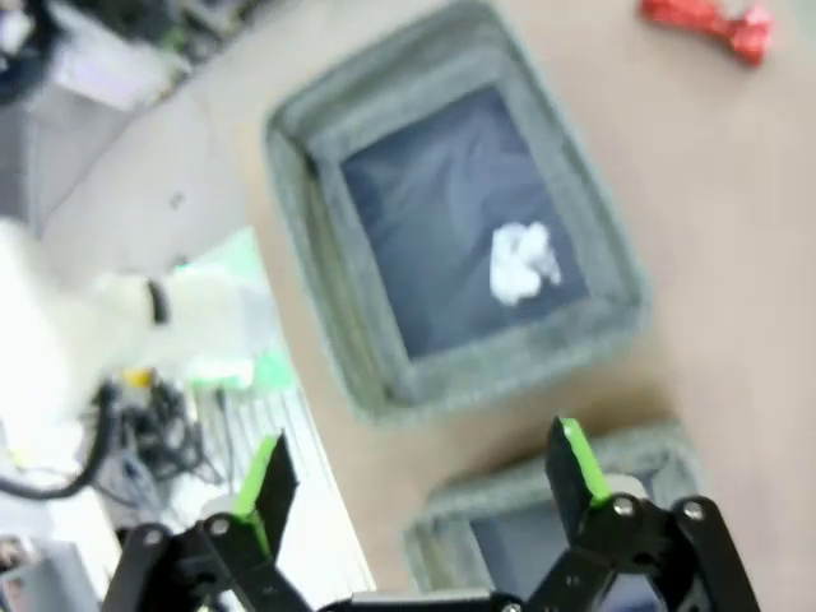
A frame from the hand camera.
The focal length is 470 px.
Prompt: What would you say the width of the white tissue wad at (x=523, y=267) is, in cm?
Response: 5.3 cm

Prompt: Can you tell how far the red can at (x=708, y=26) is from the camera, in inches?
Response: 10.5 in

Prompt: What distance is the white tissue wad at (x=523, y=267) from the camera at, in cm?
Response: 34.4 cm

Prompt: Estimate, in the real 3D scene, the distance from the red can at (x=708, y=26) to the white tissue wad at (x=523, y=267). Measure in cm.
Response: 26.7 cm

